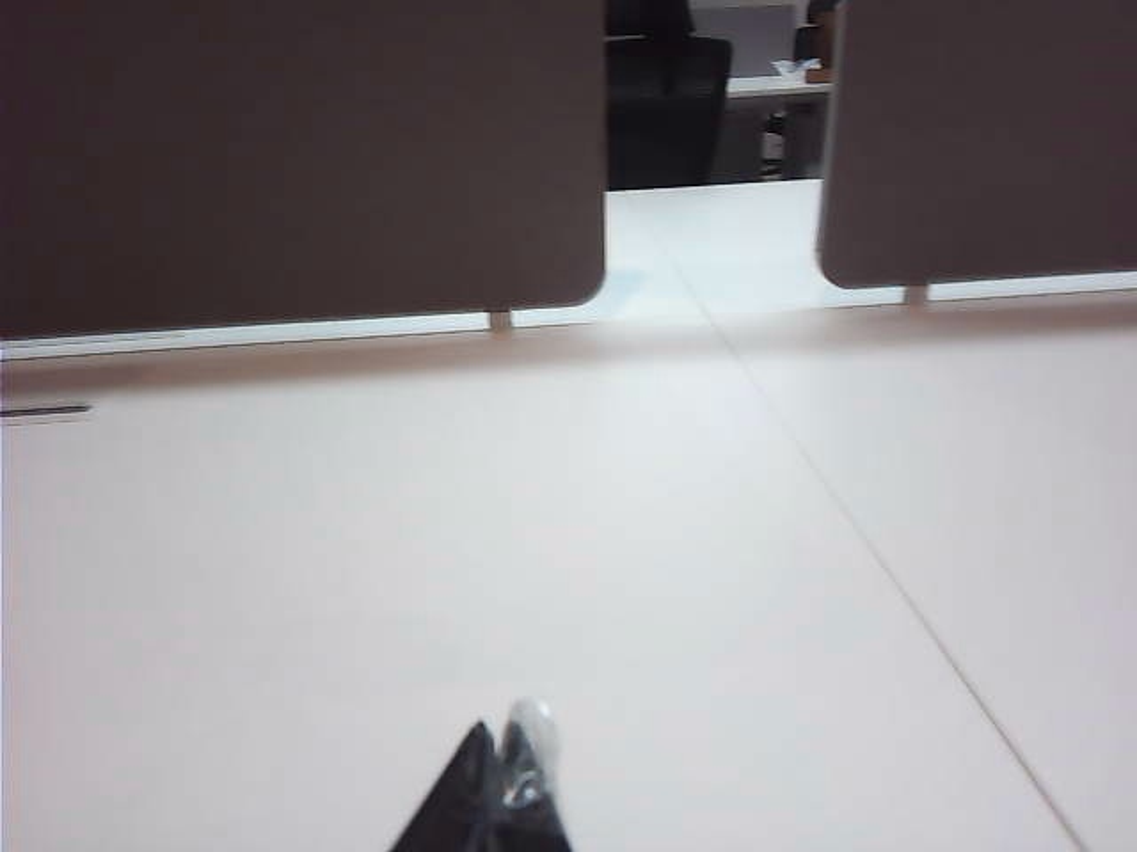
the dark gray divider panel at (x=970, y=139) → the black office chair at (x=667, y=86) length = 108cm
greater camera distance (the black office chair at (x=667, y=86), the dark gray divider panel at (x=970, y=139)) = the black office chair
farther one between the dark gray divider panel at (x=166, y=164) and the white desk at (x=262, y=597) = the dark gray divider panel
